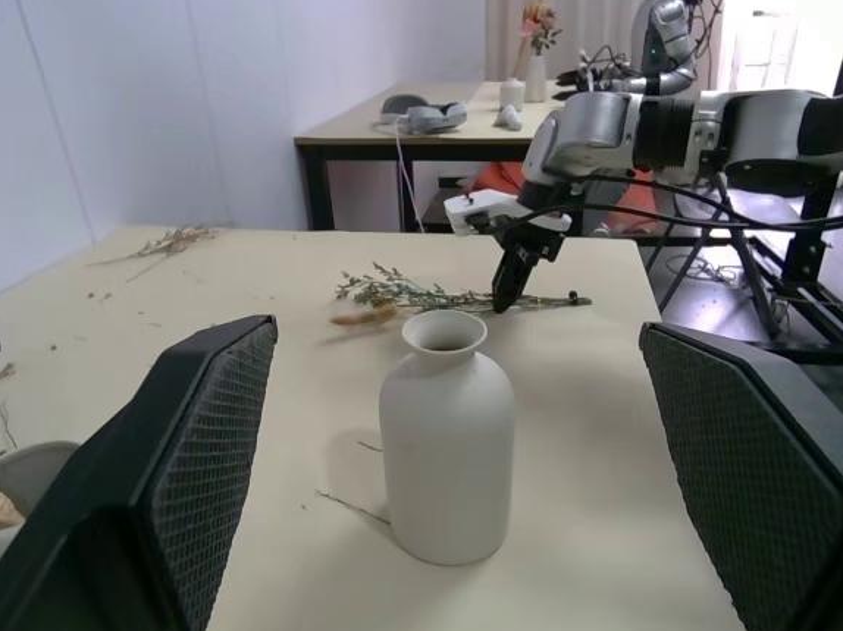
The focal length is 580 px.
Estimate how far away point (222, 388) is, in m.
0.077
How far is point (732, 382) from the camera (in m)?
0.076
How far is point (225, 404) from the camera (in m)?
0.078
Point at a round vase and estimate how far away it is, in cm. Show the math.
Location: (447, 401)
Edges: (446, 310), (446, 564)
Size in the image = 564 - 310 = 254 px
True size ≈ 13.9 cm
Depth = focal length × true size / size in the image = 580 × 13.9 / 254 = 31.7 cm
